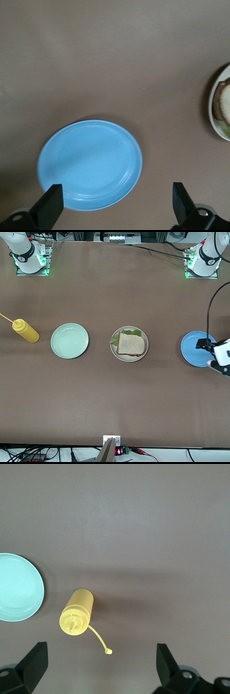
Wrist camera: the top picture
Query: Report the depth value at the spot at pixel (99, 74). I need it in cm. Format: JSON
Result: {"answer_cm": 35.2}
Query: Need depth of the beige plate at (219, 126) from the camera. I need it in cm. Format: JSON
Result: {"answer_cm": 41.3}
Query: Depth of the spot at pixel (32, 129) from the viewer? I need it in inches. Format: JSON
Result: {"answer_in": 14.0}
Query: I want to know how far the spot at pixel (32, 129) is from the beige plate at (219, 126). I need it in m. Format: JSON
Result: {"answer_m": 0.400}
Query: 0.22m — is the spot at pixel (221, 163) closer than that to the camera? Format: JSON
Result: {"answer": false}
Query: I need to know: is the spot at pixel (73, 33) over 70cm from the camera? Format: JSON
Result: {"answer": false}
